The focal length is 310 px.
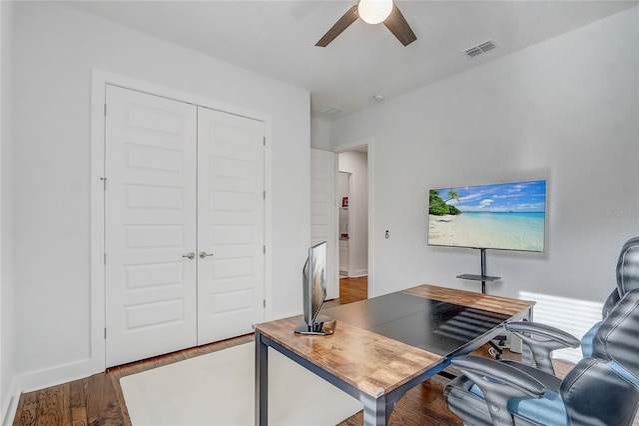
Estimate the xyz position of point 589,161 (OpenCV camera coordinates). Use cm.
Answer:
(232, -44, 267)

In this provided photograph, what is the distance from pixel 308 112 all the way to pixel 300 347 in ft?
10.9

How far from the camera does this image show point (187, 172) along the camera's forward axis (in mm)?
3076

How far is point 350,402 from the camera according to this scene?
213 cm

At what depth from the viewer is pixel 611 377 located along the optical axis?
3.05 feet

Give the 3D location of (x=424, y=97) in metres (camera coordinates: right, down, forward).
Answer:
(1.33, -1.45, 3.93)

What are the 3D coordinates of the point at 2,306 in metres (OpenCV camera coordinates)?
(-1.92, 0.56, 1.88)

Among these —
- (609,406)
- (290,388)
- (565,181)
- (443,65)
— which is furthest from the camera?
(443,65)

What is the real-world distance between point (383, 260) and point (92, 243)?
10.9 ft

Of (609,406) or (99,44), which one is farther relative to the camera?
(99,44)

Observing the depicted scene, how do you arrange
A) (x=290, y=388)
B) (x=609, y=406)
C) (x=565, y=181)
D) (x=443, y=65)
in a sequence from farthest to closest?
(x=443, y=65)
(x=565, y=181)
(x=290, y=388)
(x=609, y=406)

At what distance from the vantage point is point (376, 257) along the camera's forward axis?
14.6 feet

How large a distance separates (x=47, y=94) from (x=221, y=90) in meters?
1.46

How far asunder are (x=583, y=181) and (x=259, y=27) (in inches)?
123

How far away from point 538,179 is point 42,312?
435 cm

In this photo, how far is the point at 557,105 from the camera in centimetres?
285

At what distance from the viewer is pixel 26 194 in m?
2.31

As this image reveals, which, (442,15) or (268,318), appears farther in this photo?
(268,318)

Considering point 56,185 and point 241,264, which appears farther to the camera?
point 241,264

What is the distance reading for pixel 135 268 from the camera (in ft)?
9.11

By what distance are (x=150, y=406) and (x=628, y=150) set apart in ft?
13.3

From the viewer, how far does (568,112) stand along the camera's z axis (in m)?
2.79

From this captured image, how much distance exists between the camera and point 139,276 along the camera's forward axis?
280 cm
